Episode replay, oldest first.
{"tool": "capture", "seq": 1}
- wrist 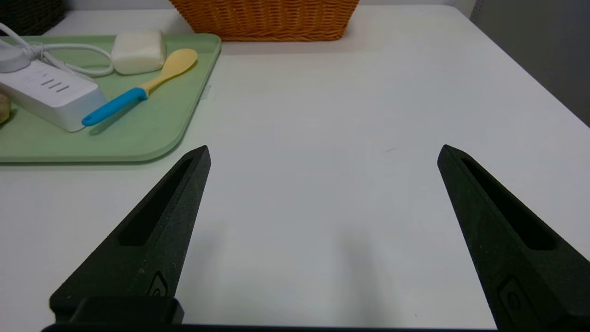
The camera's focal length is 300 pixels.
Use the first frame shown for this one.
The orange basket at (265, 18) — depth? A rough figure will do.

16 in

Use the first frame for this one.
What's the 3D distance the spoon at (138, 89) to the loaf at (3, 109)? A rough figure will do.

5 in

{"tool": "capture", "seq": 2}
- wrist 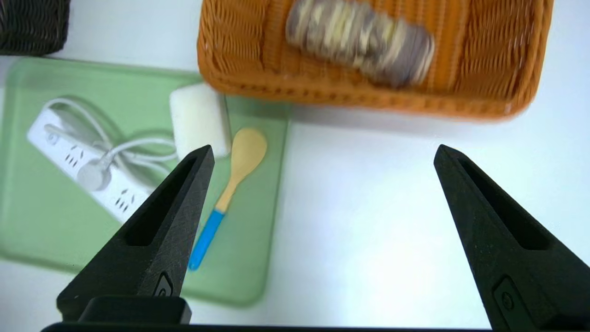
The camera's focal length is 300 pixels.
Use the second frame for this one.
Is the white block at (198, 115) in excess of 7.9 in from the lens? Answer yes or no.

yes

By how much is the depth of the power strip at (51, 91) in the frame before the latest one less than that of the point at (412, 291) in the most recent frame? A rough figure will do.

2 in

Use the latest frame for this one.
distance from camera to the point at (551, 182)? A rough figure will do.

13 in

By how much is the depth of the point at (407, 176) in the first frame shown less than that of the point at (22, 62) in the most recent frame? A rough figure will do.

6 in

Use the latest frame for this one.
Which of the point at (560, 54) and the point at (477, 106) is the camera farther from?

the point at (560, 54)

